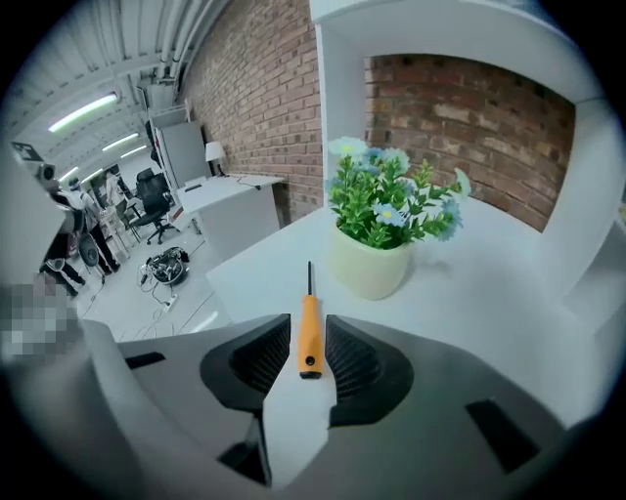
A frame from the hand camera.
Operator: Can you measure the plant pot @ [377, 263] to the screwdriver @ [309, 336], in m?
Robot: 0.110
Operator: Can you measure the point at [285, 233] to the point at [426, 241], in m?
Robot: 0.317
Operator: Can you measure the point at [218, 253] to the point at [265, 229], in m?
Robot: 0.342
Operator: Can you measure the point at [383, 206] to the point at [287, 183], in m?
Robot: 0.920
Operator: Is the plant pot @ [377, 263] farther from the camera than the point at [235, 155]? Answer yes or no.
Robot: no
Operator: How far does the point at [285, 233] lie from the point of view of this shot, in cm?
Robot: 33.5
